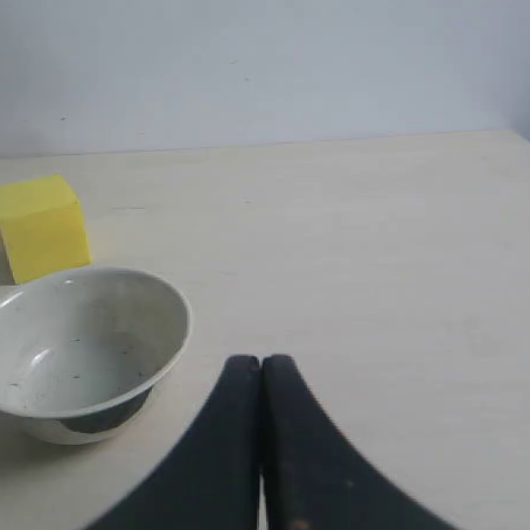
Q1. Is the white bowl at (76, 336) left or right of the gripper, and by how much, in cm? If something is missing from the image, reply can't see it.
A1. To be in line with the white bowl at (76, 336), the fingertips should slide 11.2 cm left.

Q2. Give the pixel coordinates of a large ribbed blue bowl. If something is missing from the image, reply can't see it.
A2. can't see it

